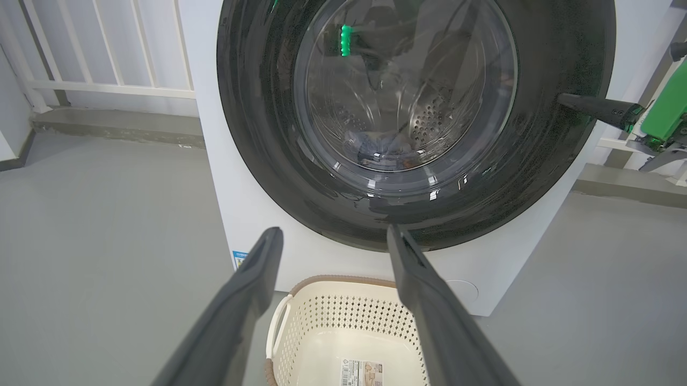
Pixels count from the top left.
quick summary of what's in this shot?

A gripper's two dark fingers are pointed at a white front-loading washing machine, with a perforated basket on the floor in front of it.

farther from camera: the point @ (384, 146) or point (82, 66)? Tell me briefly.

That would be point (82, 66).

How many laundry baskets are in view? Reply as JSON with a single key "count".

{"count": 1}

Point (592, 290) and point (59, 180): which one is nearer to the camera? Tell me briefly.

Point (592, 290) is closer.

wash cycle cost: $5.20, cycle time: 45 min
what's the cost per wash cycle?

$5.20 per cycle

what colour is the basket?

The basket is cream with a brownish rim.

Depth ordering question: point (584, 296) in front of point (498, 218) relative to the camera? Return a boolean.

False

